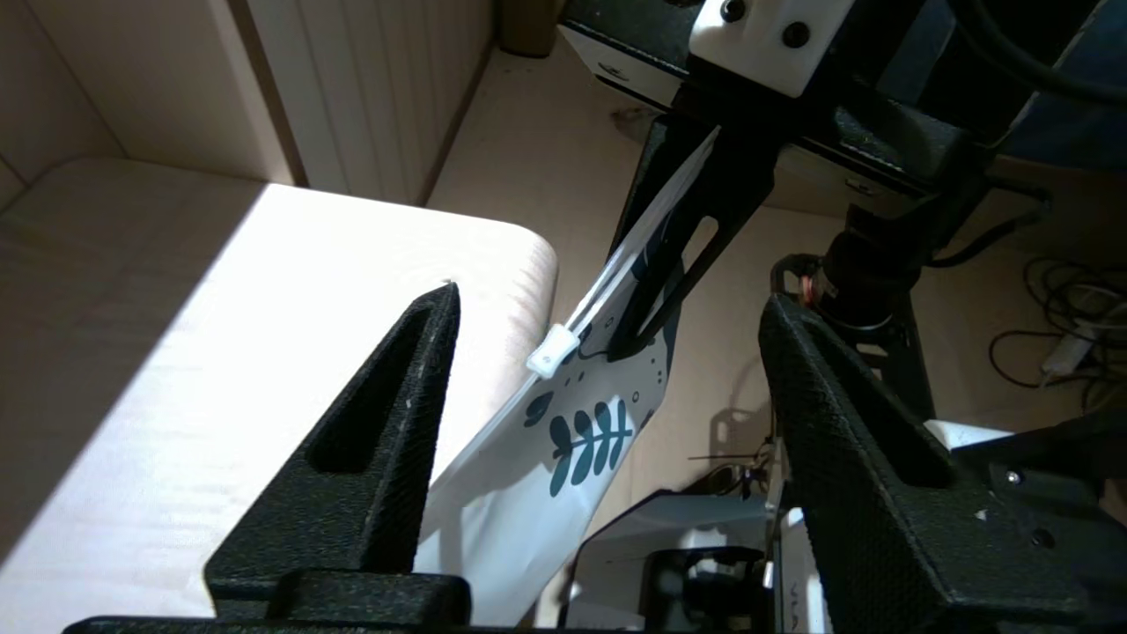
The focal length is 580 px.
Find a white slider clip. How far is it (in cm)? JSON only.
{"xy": [561, 342], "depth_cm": 14.2}
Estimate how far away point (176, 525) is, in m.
0.271
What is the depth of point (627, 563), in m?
0.759
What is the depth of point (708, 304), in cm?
133.3
